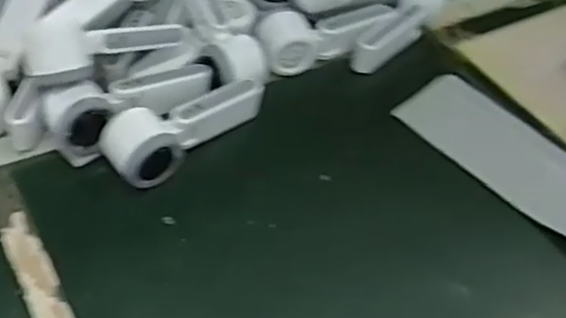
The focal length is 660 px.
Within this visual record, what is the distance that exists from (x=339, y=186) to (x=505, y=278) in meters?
0.241

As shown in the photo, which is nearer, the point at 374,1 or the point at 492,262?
the point at 492,262

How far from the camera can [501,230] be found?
2.269 ft

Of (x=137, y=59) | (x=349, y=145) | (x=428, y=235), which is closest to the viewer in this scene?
(x=137, y=59)

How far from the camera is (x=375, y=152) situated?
2.698ft

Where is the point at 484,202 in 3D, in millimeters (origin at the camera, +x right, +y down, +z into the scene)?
(199, 43, 707)

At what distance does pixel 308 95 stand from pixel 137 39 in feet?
1.119

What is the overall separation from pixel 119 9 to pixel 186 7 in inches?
2.82

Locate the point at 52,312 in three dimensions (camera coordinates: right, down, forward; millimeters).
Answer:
(-180, 121, 503)

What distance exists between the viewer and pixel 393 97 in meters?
0.810

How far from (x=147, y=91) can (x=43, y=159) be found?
11.8 cm

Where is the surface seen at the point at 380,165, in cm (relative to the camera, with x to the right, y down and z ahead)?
(11.3, 0.7, 81.7)

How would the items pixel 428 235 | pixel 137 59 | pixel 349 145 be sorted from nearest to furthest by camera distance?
1. pixel 137 59
2. pixel 428 235
3. pixel 349 145

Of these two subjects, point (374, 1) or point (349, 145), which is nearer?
point (374, 1)

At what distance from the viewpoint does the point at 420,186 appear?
2.529 ft

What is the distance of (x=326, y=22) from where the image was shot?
0.737 meters

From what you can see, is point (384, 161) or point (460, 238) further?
point (384, 161)

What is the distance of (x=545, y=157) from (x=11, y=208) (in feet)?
1.695

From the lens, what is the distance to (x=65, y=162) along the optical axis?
0.604m

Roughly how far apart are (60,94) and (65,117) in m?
0.033

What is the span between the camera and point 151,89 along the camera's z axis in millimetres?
626

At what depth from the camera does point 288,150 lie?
93.7 centimetres

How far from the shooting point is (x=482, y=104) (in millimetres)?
740
